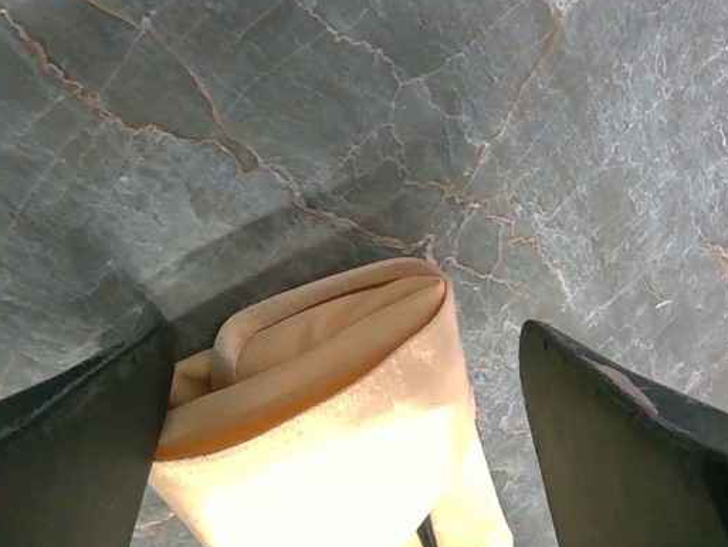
Pixel (412, 330) sits 14.8 cm from the camera.
Of pixel (386, 326) and pixel (642, 472), the one sitting further away is pixel (386, 326).
Pixel (664, 428) and pixel (592, 186) sit about 11.0 cm from each other.
Pixel (664, 428) has a depth from the camera of 8.5 cm.
From where the picture was taken, pixel (637, 294) is about 22.4 cm away.
From the look of it, pixel (592, 186) is 18.1 cm from the camera.
